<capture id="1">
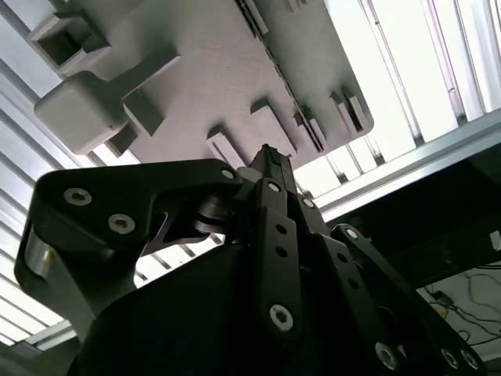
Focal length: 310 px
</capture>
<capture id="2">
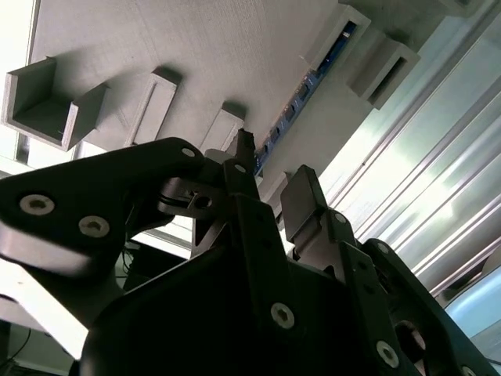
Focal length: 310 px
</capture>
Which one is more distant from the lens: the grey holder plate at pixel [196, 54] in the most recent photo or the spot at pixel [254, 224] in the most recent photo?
The grey holder plate at pixel [196, 54] in the most recent photo.
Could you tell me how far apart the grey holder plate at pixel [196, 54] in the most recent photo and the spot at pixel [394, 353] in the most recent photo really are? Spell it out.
One hundred seventy-nine millimetres.
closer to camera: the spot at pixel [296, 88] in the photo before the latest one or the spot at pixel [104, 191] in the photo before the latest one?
The spot at pixel [104, 191] in the photo before the latest one.
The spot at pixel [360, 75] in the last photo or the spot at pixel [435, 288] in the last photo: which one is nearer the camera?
The spot at pixel [360, 75] in the last photo.
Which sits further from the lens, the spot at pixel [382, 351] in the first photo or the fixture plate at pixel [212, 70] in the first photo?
The fixture plate at pixel [212, 70] in the first photo.
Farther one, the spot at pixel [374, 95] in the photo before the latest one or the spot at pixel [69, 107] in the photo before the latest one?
The spot at pixel [374, 95] in the photo before the latest one.
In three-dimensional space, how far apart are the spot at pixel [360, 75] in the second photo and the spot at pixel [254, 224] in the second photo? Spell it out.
One hundred forty-seven millimetres.
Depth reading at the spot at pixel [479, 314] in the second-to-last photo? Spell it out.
One thousand seven hundred two millimetres.
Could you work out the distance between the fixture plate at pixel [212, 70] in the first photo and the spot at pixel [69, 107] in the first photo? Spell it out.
One hundred forty-six millimetres.
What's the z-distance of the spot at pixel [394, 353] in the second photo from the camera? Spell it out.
Sixty-eight millimetres.
